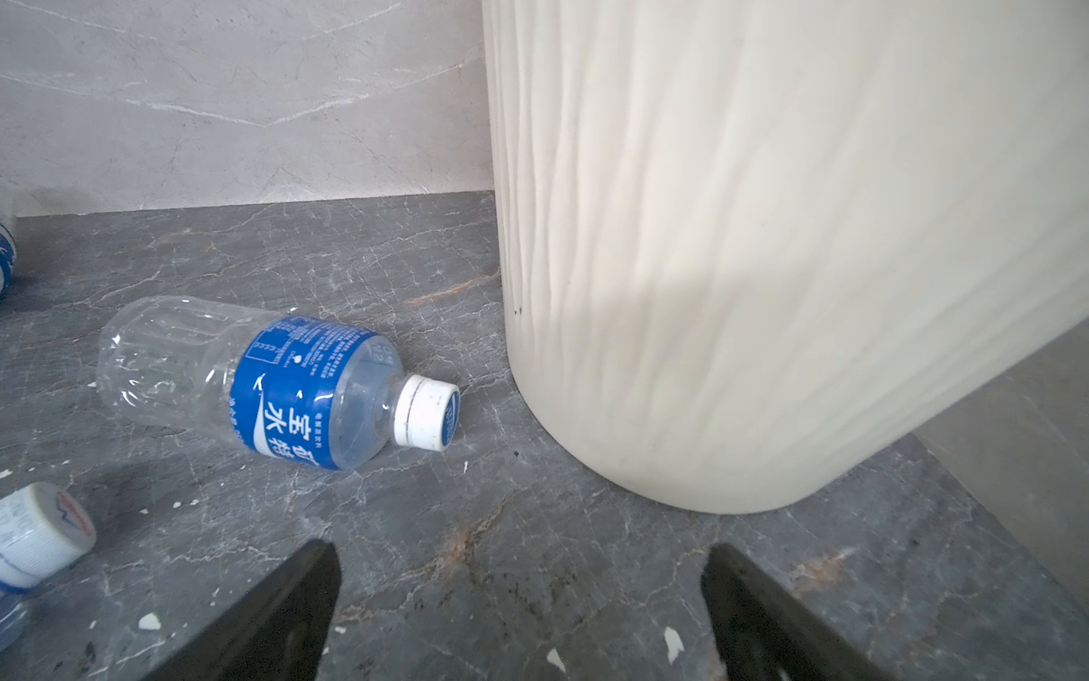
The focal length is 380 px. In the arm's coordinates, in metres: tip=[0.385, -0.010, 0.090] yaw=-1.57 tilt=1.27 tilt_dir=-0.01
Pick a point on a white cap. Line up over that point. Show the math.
White cap: pixel (429, 403)
Where the gripper would land: (509, 637)
Offset right in the picture ≈ -0.037 m
Offset up in the picture ≈ 0.071 m
Picture right, in the arm's axes = (cos(yaw), sin(yaw)) = (cos(-1.57), sin(-1.57)) = (0.001, -1.000)
Picture up, in the arm's axes = (-sin(yaw), cos(yaw)) = (1.000, 0.001)
Move = offset right × picture right + offset up × picture up = -0.037 × (0.001, -1.000) + 0.071 × (1.000, 0.001) = (0.071, 0.037) m
Goal = tip + move = (0.385, -0.010) + (0.071, 0.037) = (0.456, 0.027) m
Length of the move = √(0.071² + 0.037²) = 0.080 m
Lined up already (within 0.02 m)? 0.080 ≥ 0.02, so no
